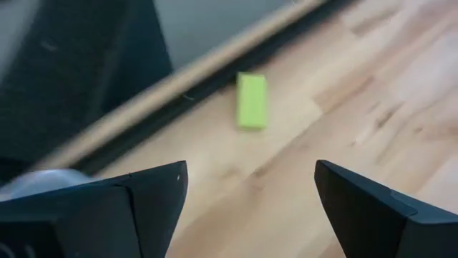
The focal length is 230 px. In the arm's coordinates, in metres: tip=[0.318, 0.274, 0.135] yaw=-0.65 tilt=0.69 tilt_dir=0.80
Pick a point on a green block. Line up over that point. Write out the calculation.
Green block: at (251, 100)
Where the gripper would land: (228, 194)
Offset right in the picture ~ 0.025 m
Offset up in the picture ~ 0.102 m
Picture right, in the arm's axes = (cos(yaw), sin(yaw)) = (cos(-0.65), sin(-0.65)) = (0.796, -0.605)
Picture up, in the arm's axes = (-sin(yaw), cos(yaw)) = (0.605, 0.796)
Move = offset right * picture right + offset up * picture up = 0.025 * (0.796, -0.605) + 0.102 * (0.605, 0.796) = (0.082, 0.066) m
New position = tip + move = (0.318, 0.274) + (0.082, 0.066) = (0.400, 0.340) m
Length of the move = sqrt(0.082**2 + 0.066**2) = 0.105 m
Lined up already (within 0.02 m)? 0.105 >= 0.02, so no
